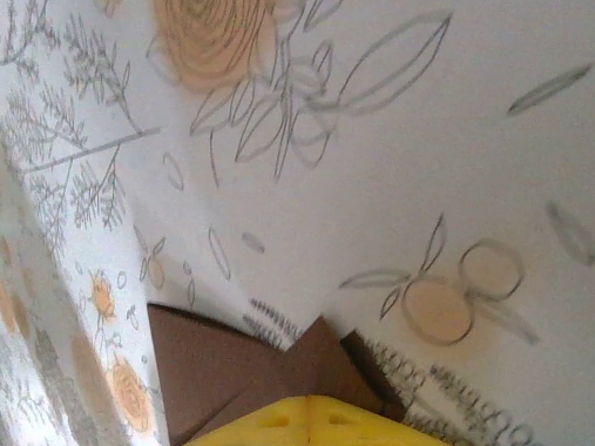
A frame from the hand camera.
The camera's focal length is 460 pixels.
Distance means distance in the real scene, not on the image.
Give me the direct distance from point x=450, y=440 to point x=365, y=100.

~2.2 inches

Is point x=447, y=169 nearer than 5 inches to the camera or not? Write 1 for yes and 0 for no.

1

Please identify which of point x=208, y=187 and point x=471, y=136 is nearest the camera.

Point x=471, y=136

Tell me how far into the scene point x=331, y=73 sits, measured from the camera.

~3.0 inches

